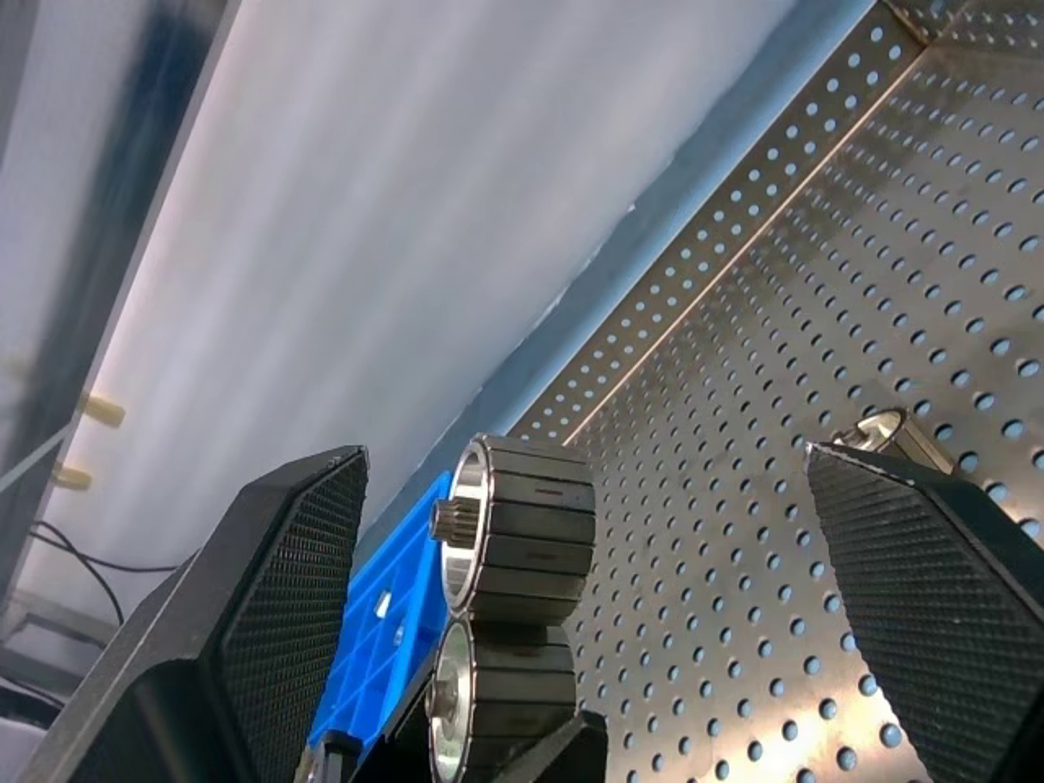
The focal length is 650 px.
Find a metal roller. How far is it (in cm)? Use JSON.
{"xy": [513, 526], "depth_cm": 12.6}
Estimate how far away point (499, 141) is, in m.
0.613
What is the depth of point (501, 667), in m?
0.124
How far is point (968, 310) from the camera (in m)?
0.259
